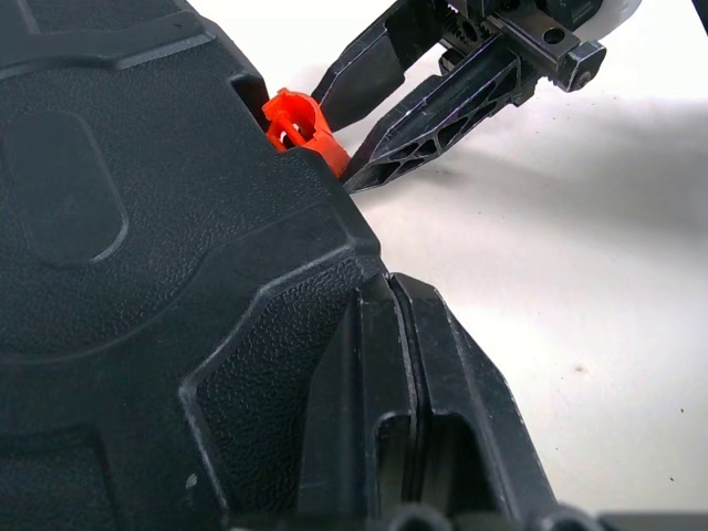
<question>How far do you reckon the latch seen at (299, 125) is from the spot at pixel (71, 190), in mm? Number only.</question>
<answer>70</answer>
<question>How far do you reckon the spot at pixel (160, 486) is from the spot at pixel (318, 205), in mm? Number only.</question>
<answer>67</answer>
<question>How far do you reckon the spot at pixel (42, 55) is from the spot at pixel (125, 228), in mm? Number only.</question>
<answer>72</answer>
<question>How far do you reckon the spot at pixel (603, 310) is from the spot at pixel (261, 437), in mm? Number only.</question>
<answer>137</answer>
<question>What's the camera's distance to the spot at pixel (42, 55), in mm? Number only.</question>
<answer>127</answer>
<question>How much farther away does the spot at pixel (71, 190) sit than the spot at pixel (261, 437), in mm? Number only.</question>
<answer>25</answer>
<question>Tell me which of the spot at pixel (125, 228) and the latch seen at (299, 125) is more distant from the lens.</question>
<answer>latch seen at (299, 125)</answer>
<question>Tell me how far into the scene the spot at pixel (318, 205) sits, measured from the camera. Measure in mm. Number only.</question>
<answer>108</answer>
